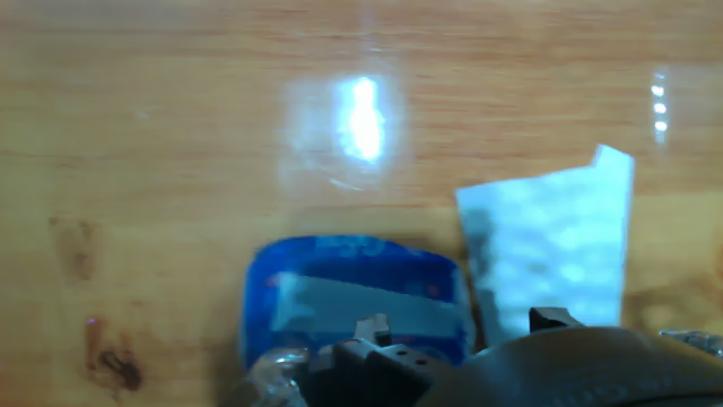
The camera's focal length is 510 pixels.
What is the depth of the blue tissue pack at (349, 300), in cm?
32.2
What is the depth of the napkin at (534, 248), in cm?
34.1
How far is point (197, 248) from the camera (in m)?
0.332
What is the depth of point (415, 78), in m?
0.333
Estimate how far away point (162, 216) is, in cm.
33.0
